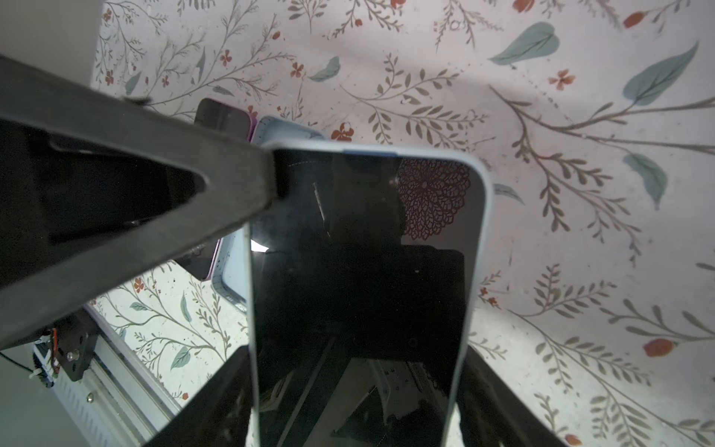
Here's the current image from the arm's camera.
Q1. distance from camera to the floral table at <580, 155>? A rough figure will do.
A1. About 0.13m.

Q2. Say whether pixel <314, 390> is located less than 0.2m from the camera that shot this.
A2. Yes.

